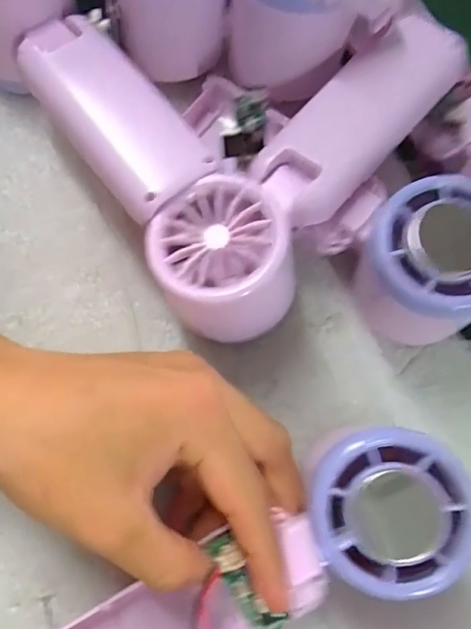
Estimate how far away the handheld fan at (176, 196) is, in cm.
24.4
